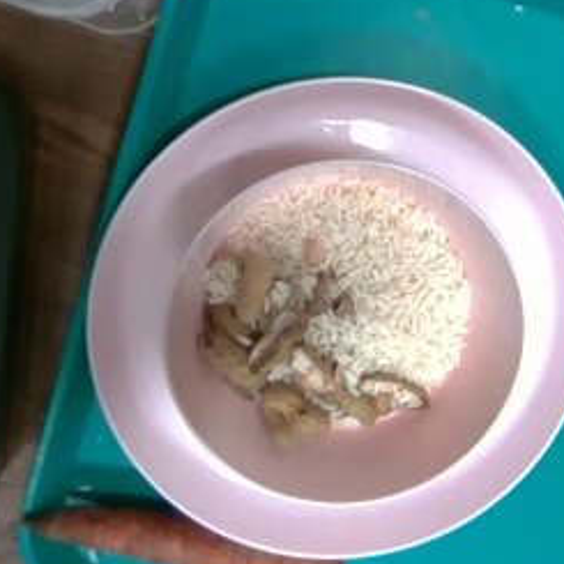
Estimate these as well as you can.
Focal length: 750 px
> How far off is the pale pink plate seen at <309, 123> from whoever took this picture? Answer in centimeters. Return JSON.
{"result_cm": 27}
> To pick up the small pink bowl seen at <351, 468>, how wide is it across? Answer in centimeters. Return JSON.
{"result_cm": 13}
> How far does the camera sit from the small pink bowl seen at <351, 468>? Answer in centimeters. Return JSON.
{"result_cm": 27}
